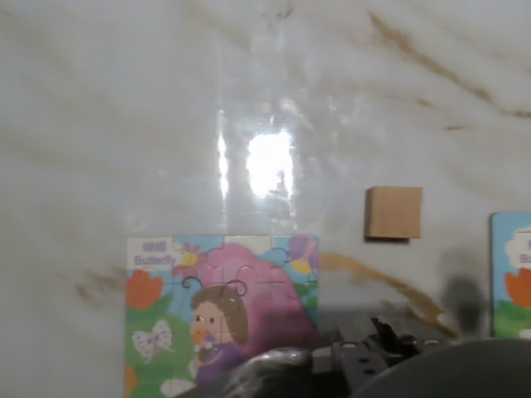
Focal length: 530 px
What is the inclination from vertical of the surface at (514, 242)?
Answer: Approximately 90 degrees
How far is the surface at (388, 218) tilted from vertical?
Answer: Approximately 87 degrees
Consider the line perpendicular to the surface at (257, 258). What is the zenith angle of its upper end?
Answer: Approximately 1 degree
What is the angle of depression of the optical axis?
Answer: Approximately 88 degrees
